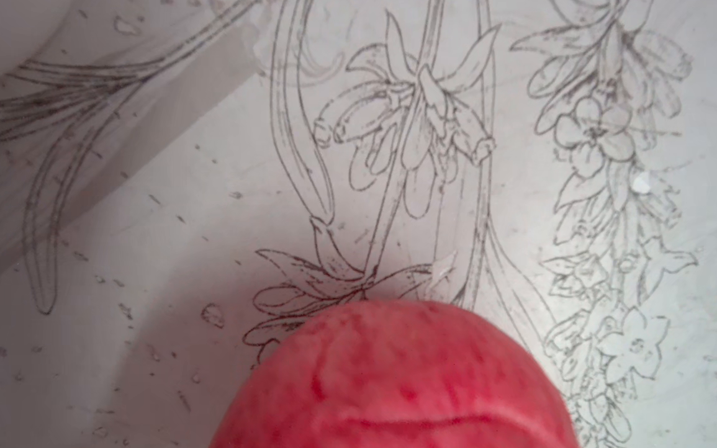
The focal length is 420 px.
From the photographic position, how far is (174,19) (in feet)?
0.37

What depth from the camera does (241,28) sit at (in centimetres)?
11.1

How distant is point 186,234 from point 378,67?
0.209 ft

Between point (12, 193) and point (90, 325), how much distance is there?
0.04 m

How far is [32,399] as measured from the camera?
11.3cm

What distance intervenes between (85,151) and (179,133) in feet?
0.08

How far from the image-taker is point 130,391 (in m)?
0.11

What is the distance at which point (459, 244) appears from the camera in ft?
0.36

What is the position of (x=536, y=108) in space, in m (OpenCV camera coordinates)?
(0.047, -0.028, 0.111)

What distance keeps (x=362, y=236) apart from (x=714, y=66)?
0.10 m

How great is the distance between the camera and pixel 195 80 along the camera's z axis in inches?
4.39

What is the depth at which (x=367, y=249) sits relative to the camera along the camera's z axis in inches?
4.39

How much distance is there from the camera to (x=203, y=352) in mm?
112

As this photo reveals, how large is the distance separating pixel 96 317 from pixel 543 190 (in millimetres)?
122

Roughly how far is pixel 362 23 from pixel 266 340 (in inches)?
3.17

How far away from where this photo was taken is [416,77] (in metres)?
0.11

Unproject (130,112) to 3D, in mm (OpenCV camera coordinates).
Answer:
(-56, -25, 112)

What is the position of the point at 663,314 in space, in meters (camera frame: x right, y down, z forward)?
(0.088, 0.024, 0.111)
